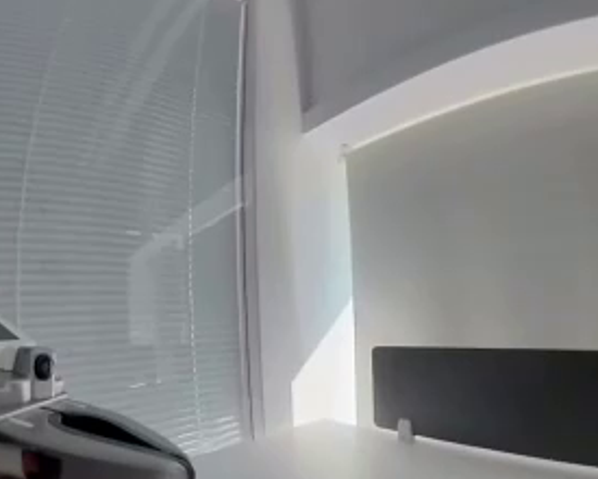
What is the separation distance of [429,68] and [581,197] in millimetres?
549

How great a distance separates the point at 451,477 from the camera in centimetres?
48.4

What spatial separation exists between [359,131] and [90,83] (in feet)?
2.854

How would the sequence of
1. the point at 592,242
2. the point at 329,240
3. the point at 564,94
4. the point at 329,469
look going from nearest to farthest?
the point at 329,469 < the point at 592,242 < the point at 564,94 < the point at 329,240

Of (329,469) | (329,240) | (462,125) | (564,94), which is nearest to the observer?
(329,469)

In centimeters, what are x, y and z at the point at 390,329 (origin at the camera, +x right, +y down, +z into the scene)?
(29.9, 28.3, 101.2)

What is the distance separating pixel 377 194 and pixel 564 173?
587 mm

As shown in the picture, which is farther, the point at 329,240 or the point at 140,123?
the point at 329,240

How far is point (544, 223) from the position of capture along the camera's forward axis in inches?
30.50

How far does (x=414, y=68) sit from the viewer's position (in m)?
0.980

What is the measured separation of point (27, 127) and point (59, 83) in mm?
150

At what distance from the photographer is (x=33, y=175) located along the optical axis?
25.69 inches

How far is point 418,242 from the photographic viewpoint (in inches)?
39.97

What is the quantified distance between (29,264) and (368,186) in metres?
1.039

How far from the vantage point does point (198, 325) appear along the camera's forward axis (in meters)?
0.817

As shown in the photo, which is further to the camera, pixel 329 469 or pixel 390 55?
pixel 390 55

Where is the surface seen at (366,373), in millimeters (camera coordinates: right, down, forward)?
(233, 444, 1028)

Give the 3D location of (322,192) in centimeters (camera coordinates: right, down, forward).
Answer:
(8.6, -17.2, 123.5)

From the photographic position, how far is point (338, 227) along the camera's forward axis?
4.046 ft

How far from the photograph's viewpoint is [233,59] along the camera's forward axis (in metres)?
1.152

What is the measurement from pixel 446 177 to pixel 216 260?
28.90 inches

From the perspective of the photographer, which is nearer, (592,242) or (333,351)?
(592,242)

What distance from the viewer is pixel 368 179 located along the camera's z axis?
47.54 inches
